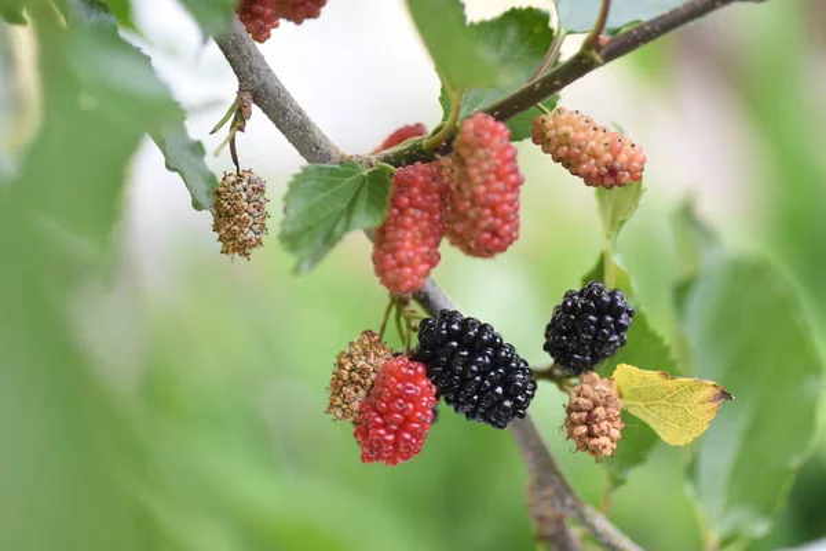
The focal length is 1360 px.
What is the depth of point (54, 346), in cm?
15.4
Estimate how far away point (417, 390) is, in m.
0.23
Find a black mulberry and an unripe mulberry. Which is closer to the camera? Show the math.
Black mulberry: at (475, 369), depth ≈ 23.8 cm
Unripe mulberry: at (482, 188), depth ≈ 21.5 cm
Depths: 21.5 < 23.8
Closer to the camera: unripe mulberry
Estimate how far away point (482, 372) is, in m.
0.24
